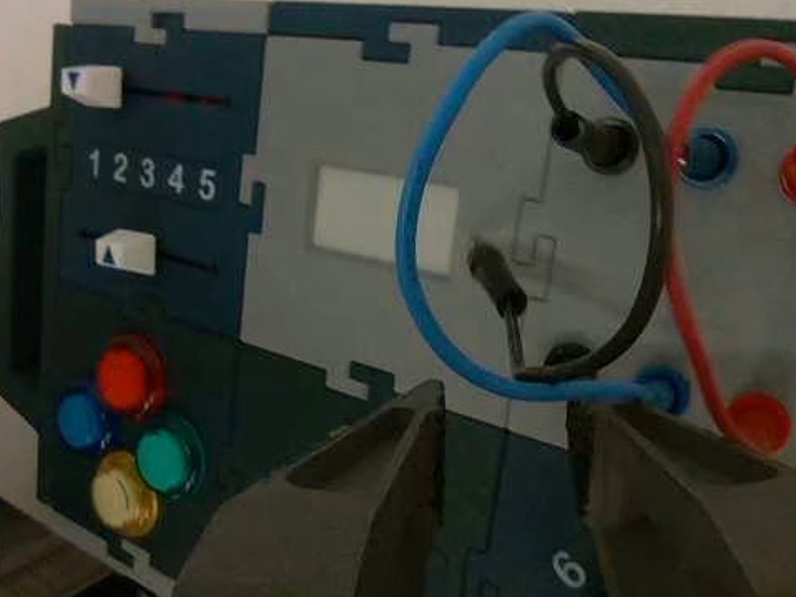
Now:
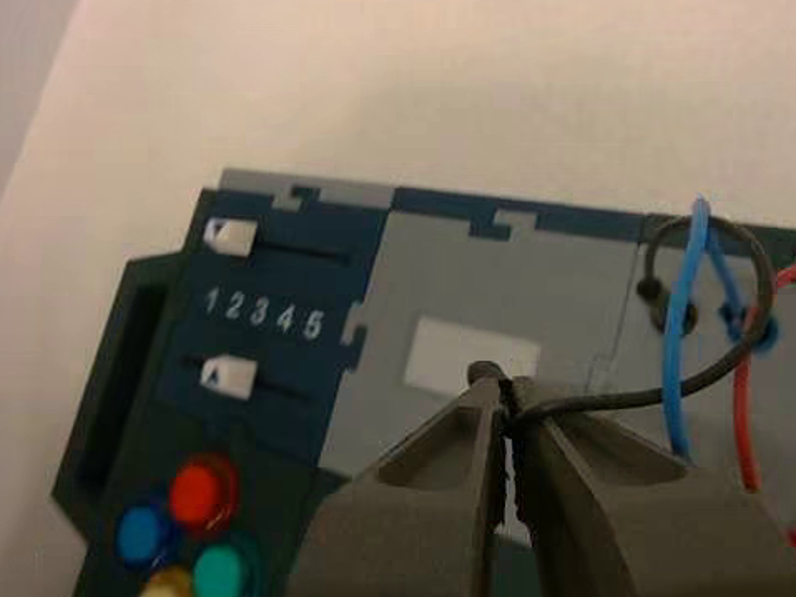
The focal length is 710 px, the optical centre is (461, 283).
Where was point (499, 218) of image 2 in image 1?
[394, 34]
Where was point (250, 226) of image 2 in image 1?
[112, 73]
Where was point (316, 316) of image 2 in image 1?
[208, 175]
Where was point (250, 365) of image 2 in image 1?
[146, 239]
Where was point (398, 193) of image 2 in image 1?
[273, 11]
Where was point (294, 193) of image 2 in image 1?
[156, 22]
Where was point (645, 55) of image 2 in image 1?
out of view
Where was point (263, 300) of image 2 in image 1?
[148, 159]
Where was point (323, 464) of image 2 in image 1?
[245, 338]
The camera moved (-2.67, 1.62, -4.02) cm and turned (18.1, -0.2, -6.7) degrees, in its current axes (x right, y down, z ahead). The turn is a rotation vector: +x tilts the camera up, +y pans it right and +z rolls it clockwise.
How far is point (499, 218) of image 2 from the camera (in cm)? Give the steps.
Same point in image 1: (394, 34)
Lens distortion: small
Without the rotation = (394, 34) rotated by (-18.1, 0.2, 6.7) degrees = (415, 262)
Shift in x = 415 - 499 = -84 px
Pixels from centre = 415 - 461 = -46 px
Depth = (focal length × move right - pixels from centre × move ahead) / shift = (710 × (-2.67) - (-46) × (-4.02)) / (-84) = (-1895.7 - 184.92) / (-84) = -2080.62 / (-84) = 24.8 cm
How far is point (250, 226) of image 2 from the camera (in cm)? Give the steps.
Same point in image 1: (112, 73)
Lens distortion: small
Without the rotation = (112, 73) rotated by (-18.1, 0.2, 6.7) degrees = (145, 266)
Shift in x = 145 - 250 = -105 px
Pixels from centre = 145 - 461 = -316 px
Depth = (focal length × move right - pixels from centre × move ahead) / shift = (710 × (-2.67) - (-316) × (-4.02)) / (-105) = (-1895.7 - 1270.32) / (-105) = -3166.02 / (-105) = 30.2 cm
